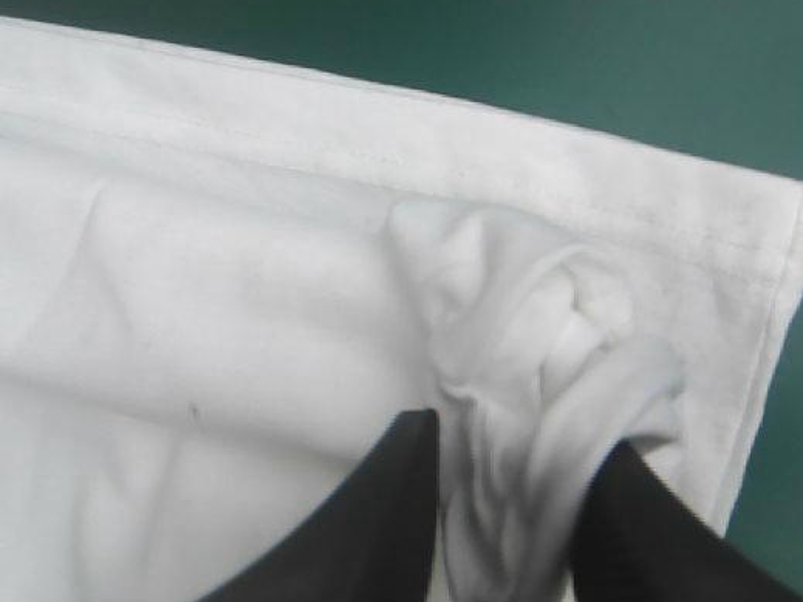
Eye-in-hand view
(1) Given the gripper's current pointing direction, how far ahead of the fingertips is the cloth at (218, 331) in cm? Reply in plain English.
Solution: For the fingertips to be even with the cloth at (218, 331), the arm must advance 5.8 cm.
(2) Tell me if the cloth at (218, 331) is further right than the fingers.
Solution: No.
